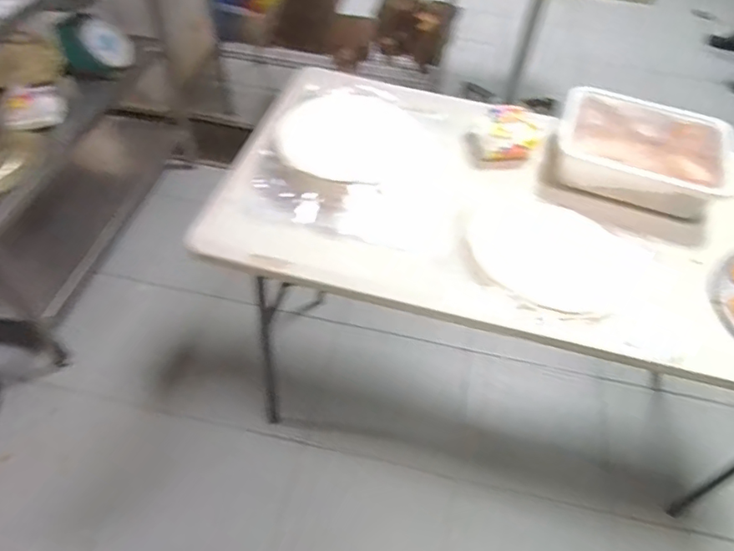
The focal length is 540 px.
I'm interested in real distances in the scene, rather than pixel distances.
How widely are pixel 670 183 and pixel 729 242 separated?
0.155 meters

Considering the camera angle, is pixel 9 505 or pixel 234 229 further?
pixel 9 505

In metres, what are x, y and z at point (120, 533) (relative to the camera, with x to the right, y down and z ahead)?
(-0.626, 0.655, 1.366)

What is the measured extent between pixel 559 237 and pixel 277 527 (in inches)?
40.21

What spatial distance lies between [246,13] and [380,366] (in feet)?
5.868

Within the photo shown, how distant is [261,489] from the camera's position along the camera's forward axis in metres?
1.443

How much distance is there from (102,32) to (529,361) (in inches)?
66.23

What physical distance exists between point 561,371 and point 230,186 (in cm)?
123.7

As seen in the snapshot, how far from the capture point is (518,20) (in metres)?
2.570

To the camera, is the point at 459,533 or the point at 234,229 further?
the point at 459,533

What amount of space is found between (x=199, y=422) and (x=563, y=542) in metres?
1.039

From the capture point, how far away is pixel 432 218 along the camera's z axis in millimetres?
975

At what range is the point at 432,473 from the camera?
1.443 metres

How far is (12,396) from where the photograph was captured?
1.527m

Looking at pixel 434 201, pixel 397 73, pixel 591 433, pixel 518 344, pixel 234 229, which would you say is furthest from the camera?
pixel 397 73

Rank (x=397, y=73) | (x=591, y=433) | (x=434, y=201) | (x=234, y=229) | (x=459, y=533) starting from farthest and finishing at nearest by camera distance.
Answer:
(x=397, y=73) → (x=591, y=433) → (x=459, y=533) → (x=434, y=201) → (x=234, y=229)

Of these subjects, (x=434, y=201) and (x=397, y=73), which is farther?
(x=397, y=73)

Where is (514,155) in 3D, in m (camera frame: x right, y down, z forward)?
(0.301, -0.243, 1.087)

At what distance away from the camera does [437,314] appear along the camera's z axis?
0.835 metres

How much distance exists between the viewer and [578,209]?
1053mm

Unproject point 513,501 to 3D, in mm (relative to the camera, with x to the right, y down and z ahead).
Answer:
(386, 596, 1394)

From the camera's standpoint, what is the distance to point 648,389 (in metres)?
1.650

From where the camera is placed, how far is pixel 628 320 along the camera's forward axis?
2.739 feet
